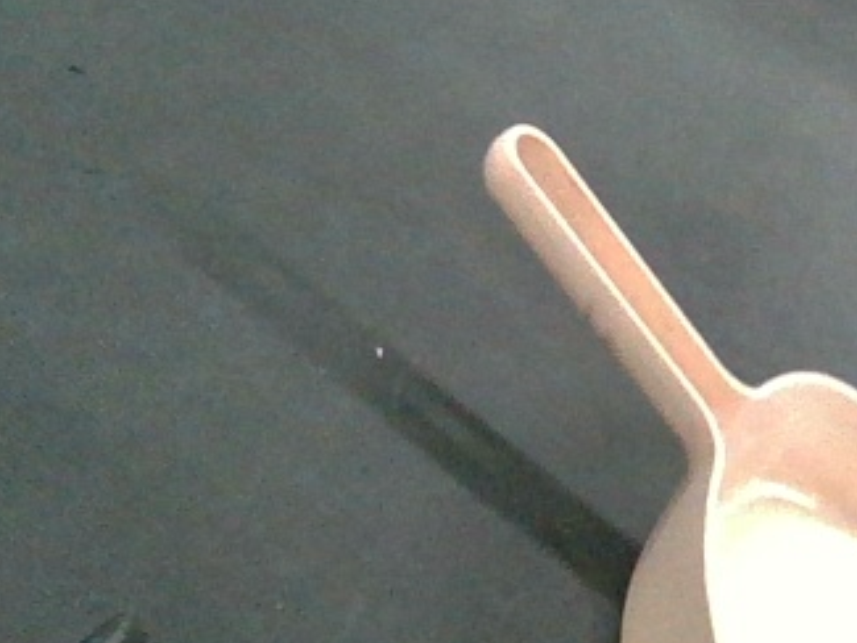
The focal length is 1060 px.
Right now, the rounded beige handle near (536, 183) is 26 cm from the gripper tips.
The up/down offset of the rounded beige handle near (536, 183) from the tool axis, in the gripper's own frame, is 6 cm down.
